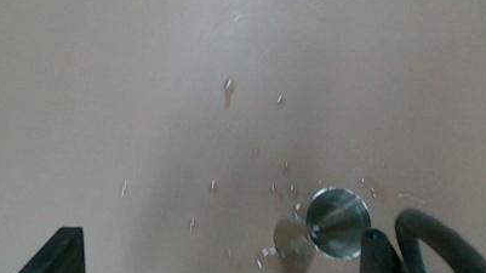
From the wrist camera, does the metal cup seen at <343, 205> show up left or right of the gripper?
right
From the camera, how far is the metal cup seen at <343, 205>?
12.9 inches
